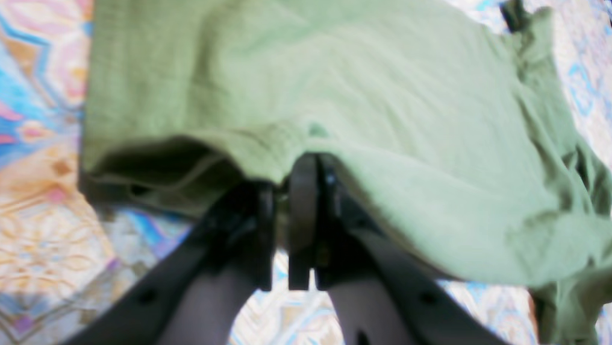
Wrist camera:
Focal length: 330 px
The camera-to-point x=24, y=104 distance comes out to 17 cm.
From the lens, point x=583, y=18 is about 59 cm away.
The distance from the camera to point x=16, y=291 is 15 cm.
